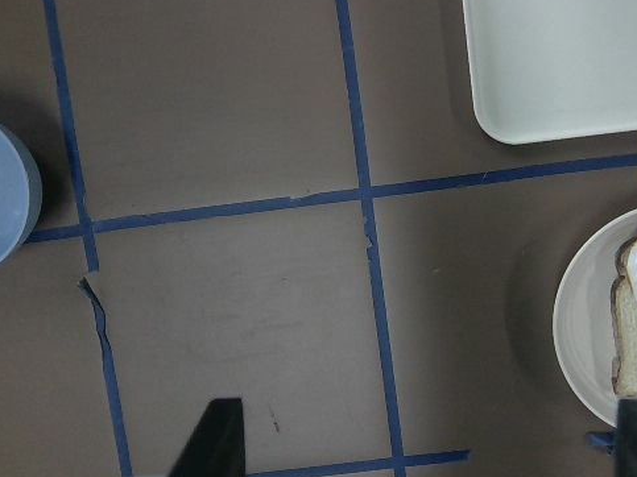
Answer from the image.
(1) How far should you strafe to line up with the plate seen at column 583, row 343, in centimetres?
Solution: right: 16.2 centimetres
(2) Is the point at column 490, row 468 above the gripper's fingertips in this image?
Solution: no
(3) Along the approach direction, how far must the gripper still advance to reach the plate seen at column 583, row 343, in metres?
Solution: 0.350 metres
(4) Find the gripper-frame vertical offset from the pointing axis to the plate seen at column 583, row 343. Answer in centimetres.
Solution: down: 10.7 centimetres
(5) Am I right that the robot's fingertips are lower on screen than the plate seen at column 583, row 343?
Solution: yes
